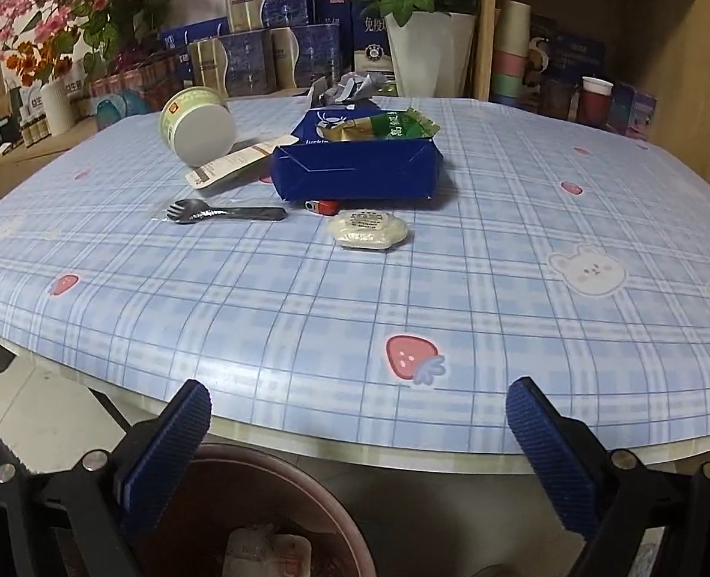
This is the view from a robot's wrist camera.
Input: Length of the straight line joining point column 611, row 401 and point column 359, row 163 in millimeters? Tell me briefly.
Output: About 224 mm apart.
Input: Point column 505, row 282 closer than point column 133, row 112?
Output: Yes
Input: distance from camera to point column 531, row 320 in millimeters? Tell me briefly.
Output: Estimated at 189 mm.
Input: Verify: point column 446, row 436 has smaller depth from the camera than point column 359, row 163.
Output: Yes
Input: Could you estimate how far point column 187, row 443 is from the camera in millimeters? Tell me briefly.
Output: Estimated at 89 mm.
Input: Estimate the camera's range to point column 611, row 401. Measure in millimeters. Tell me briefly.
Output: That's 149 mm.
